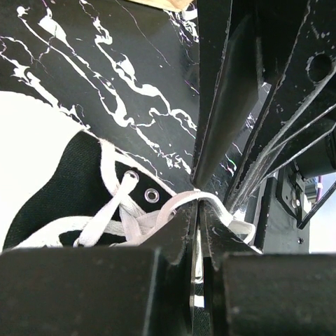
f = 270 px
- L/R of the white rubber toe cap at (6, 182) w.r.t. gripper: left
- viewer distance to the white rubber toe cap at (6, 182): 0.114 m
